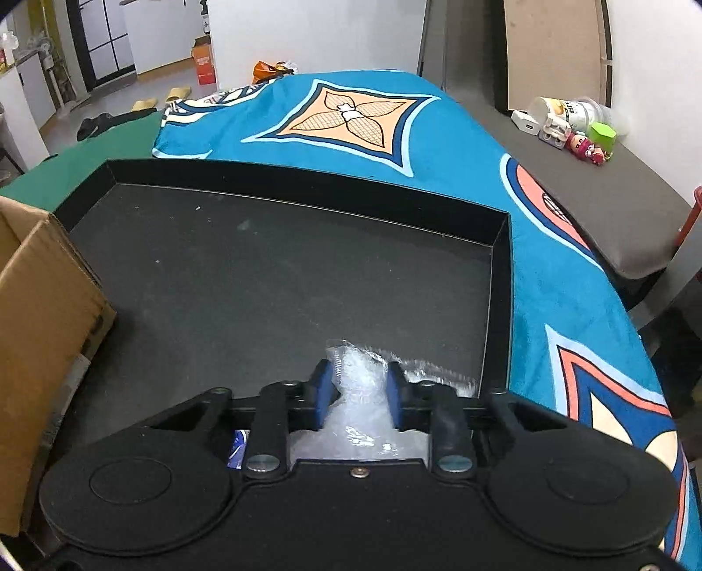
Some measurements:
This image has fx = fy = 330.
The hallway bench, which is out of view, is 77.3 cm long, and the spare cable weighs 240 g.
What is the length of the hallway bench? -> 77.3 cm
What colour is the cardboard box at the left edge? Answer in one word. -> Brown
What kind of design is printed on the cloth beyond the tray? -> Diamond shapes with four-petal flowers
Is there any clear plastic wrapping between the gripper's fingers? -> Yes, there is
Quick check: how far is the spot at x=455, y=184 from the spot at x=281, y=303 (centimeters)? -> The segment joining the spot at x=455, y=184 and the spot at x=281, y=303 has a length of 18 cm.
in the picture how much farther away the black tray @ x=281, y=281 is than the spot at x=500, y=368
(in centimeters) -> Relative to the spot at x=500, y=368, the black tray @ x=281, y=281 is further back by 6 cm.
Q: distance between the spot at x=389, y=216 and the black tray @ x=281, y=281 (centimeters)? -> As the crow flies, the spot at x=389, y=216 to the black tray @ x=281, y=281 is 9 cm.
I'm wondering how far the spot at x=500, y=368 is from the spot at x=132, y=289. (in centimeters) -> The distance separating the spot at x=132, y=289 and the spot at x=500, y=368 is roughly 25 cm.
